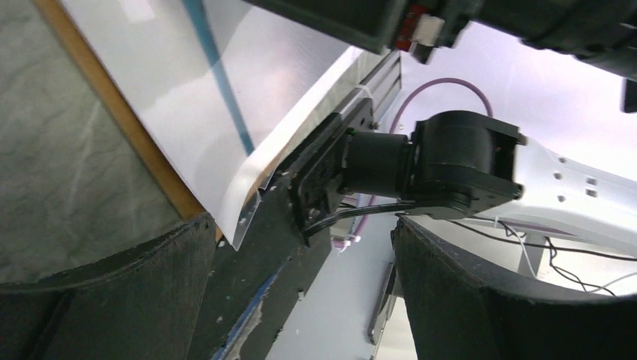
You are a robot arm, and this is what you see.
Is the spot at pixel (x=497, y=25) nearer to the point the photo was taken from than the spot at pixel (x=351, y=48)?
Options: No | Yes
Yes
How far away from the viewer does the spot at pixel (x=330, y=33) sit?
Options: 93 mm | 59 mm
93 mm
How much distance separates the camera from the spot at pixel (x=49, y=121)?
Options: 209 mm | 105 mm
105 mm
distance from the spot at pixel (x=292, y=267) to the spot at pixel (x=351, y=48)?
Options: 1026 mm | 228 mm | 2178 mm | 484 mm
228 mm
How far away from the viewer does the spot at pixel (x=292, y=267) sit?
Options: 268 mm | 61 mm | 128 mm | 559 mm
268 mm
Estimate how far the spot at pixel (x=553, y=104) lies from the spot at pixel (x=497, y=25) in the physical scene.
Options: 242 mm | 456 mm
456 mm
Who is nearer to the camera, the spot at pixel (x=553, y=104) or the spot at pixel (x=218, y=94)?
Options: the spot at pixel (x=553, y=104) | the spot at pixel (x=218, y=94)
the spot at pixel (x=218, y=94)
